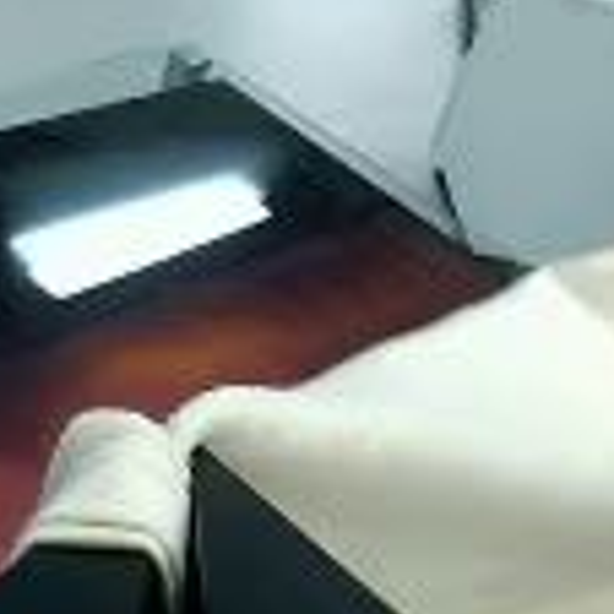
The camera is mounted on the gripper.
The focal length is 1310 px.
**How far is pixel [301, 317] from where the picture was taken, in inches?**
about 48.3 in

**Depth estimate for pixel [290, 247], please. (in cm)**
about 132.0 cm

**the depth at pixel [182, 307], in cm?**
about 118.5 cm

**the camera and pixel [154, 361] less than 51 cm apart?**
no

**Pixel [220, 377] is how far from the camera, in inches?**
about 44.1 in

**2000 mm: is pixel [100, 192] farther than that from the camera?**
no

